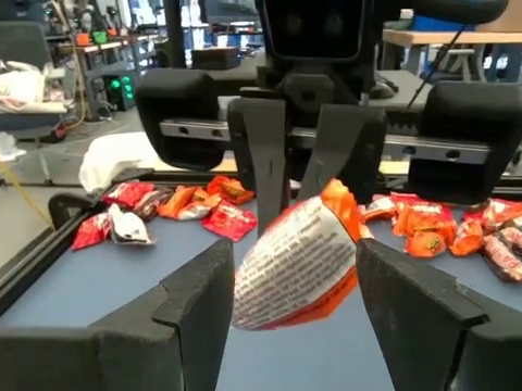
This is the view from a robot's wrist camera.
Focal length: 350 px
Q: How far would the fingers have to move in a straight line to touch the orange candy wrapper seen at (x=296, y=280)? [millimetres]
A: About 11 mm
